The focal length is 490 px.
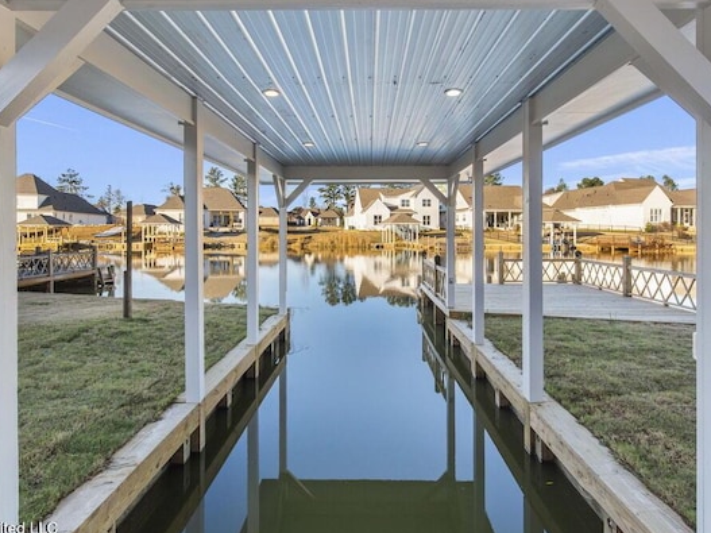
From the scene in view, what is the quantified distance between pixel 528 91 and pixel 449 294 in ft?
18.0

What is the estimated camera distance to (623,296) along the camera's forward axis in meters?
10.2

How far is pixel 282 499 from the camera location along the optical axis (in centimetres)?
372

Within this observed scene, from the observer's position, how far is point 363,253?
30.8 m

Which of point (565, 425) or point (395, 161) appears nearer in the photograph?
point (565, 425)

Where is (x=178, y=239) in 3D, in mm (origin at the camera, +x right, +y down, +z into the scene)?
(-11790, -1810, 33423)

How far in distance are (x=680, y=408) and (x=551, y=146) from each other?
120 inches

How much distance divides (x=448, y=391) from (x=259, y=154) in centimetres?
403

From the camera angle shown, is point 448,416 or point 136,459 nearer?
point 136,459

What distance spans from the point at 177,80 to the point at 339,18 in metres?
1.66

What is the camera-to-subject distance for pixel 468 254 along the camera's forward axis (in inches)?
1103

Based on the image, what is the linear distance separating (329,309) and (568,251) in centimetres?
1312

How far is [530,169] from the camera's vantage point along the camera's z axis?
413cm

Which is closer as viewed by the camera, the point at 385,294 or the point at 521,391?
the point at 521,391

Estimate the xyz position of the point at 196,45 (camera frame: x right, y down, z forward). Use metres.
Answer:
(-1.00, -1.39, 3.13)

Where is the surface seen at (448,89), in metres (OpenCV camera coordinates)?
(0.77, -1.46, 4.05)

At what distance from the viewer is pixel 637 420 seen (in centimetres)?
392

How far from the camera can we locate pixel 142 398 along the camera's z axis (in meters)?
4.67

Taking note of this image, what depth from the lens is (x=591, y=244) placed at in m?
26.6

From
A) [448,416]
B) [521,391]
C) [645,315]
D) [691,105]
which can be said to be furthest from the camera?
[645,315]

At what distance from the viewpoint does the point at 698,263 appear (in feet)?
6.80

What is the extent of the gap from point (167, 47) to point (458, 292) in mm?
9118

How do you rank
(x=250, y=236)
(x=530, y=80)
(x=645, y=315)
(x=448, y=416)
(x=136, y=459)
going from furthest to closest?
(x=645, y=315) → (x=250, y=236) → (x=448, y=416) → (x=530, y=80) → (x=136, y=459)
